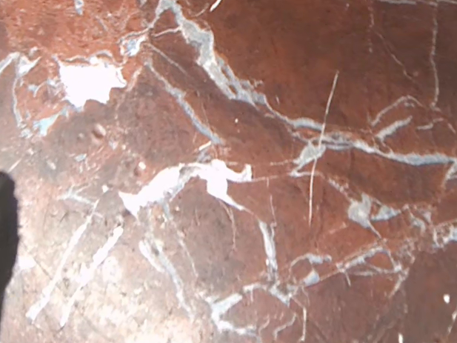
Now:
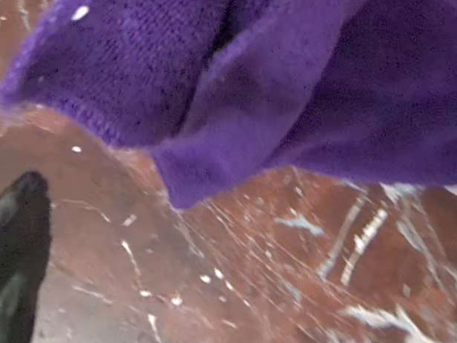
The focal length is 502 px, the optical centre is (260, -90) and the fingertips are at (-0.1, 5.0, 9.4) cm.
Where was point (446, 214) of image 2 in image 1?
[204, 224]
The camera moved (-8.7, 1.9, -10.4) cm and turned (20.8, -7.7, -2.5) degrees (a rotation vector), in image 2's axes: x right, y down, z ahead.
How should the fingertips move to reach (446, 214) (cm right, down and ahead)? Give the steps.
In image 1: (204, 224)
Lens distortion: small
Corrected for the turn = (204, 224) rotated by (-20.8, 7.7, 2.5) degrees = (240, 563)
Disparity in y = 563 - 214 = 349 px
Pixels from centre = 563 - (-90) = 653 px
Depth = (focal length * move down - pixels from centre * move ahead) / disparity = (502 * 1.9 - 653 * (-10.4)) / 349 = (953.8 - (-6791.2)) / 349 = 7745 / 349 = 22.2 cm
Right of the camera: about 8.3 cm
Down from the camera: about 12.6 cm
Offset = (right, down, depth) - fingertips = (8.3, 12.6, 22.2) - (-0.1, 5.0, 9.4) = (8.4, 7.6, 12.8) cm
Between the fingers? no
